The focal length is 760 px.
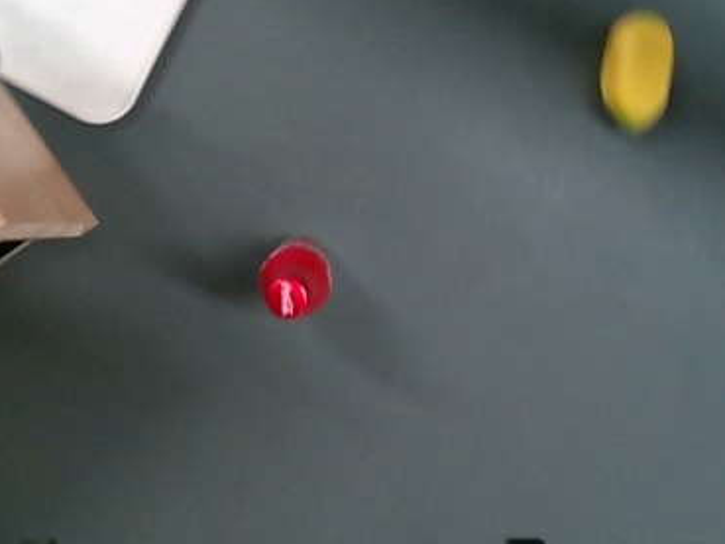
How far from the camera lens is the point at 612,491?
695mm

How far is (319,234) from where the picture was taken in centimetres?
65.7

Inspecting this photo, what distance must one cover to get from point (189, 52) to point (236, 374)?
0.28m

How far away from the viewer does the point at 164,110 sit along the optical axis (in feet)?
2.10

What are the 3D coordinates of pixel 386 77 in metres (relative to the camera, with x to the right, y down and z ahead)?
(0.019, -0.163, 0.642)

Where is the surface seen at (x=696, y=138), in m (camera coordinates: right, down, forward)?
(0.282, -0.113, 0.658)

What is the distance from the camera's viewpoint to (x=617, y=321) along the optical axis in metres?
0.68

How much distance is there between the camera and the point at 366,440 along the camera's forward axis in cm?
68.1

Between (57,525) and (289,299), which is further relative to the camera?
(57,525)

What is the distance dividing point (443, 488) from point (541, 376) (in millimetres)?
135

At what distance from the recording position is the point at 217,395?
671 mm

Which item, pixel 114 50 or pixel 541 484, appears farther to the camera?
pixel 541 484

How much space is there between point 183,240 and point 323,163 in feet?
0.45

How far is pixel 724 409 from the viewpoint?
2.262 ft

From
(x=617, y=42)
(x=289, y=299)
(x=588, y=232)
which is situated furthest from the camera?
(x=588, y=232)

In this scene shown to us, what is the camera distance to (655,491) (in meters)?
0.70

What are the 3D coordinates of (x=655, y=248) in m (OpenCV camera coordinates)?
(0.252, -0.020, 0.669)

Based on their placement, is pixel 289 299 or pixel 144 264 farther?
pixel 144 264

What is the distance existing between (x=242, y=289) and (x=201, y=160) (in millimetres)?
117

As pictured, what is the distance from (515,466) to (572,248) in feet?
0.67

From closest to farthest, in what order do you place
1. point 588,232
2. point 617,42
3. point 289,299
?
point 289,299, point 617,42, point 588,232

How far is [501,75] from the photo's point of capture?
645 mm

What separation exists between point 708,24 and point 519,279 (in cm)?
26.1
